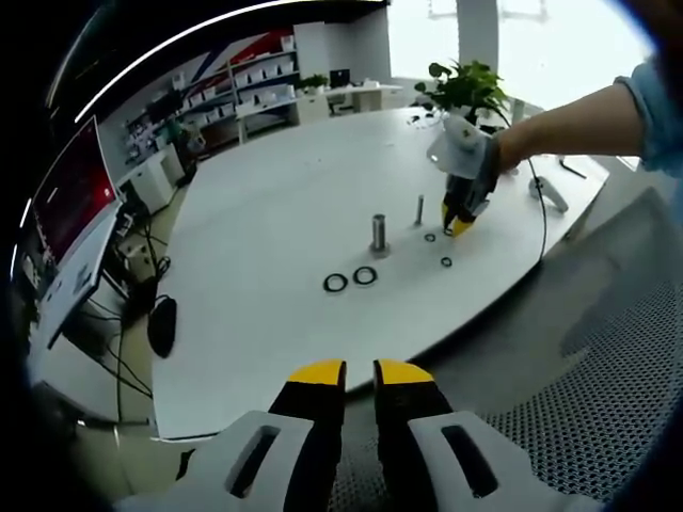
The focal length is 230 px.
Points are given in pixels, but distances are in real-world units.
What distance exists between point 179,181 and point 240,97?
240.2cm

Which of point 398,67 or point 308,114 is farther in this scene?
point 398,67

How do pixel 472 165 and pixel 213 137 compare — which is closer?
pixel 472 165

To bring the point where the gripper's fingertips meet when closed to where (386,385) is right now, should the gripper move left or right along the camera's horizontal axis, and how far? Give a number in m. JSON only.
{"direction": "right", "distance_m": 0.017}

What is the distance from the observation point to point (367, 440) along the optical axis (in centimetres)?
18.6

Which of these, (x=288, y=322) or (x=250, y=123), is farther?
(x=250, y=123)

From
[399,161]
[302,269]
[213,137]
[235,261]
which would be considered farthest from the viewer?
[213,137]

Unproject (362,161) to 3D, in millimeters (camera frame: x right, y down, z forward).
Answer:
(26, -283, 613)

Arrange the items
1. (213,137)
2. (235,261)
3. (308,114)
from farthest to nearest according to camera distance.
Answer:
(213,137) > (308,114) > (235,261)

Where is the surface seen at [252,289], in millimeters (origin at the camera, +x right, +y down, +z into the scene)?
(-162, 49, 335)

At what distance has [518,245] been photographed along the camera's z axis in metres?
0.344

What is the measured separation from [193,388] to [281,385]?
144 millimetres

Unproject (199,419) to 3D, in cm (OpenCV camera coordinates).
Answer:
(-20.9, 21.7, 19.2)

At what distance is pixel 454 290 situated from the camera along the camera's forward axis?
0.984ft

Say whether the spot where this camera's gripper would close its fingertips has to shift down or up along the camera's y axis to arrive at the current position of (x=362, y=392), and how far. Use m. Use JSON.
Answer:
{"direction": "down", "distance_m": 0.103}

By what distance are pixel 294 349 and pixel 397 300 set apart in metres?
0.152

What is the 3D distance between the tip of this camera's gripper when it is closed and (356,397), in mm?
147

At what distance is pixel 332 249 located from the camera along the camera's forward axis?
378mm

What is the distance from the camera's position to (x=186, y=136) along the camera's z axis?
3219 mm

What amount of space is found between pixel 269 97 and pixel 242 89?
2157 mm

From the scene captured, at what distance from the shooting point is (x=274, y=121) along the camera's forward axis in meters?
4.186

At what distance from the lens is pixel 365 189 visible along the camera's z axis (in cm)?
50.1

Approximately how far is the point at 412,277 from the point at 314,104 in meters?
3.082

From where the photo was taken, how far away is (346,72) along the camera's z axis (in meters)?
2.878

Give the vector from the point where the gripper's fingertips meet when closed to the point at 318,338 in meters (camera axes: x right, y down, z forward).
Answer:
(-0.042, 0.051, 0.150)

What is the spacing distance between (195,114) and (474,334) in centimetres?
600.4

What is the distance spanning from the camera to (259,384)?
0.234 metres
